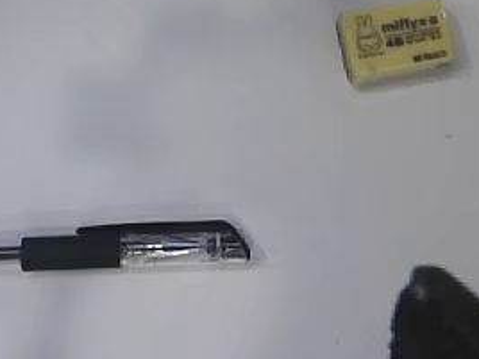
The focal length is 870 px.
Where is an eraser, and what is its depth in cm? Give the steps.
Pixel: (397, 38)
Edges: (340, 53), (452, 30)
Apparent size = sqrt((452 - 340)^2 + (53 - 30)^2) = 114 px
True size ≈ 3.5 cm
Depth = focal length * true size / apparent size = 870 * 3.5 / 114 = 26.7 cm
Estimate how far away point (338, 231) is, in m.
0.268
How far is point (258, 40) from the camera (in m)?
0.285
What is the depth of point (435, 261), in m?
0.265
